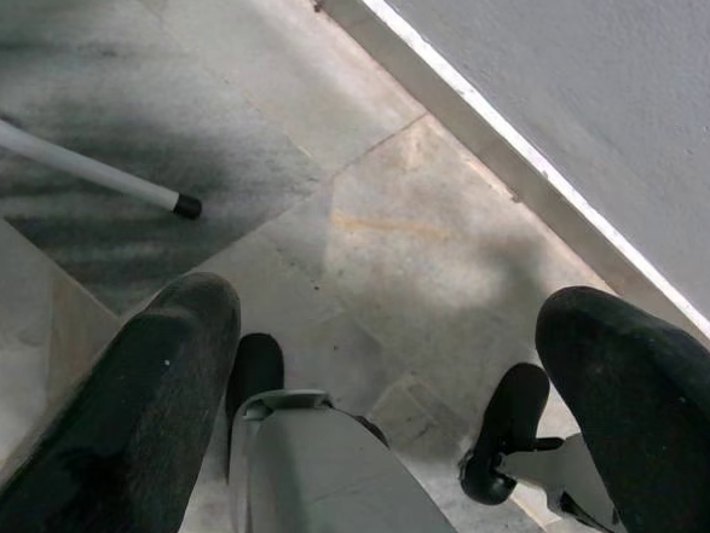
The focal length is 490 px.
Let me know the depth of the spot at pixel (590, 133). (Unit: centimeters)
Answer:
Approximately 53.0 centimeters
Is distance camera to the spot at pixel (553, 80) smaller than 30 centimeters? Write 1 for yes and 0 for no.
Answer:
0
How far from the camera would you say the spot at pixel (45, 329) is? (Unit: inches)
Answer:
Approximately 23.8 inches
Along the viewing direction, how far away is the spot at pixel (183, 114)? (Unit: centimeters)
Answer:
Approximately 64.5 centimeters
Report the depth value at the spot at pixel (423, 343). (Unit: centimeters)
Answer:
Approximately 67.2 centimeters
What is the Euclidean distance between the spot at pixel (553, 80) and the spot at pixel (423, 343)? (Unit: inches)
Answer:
Approximately 14.2 inches
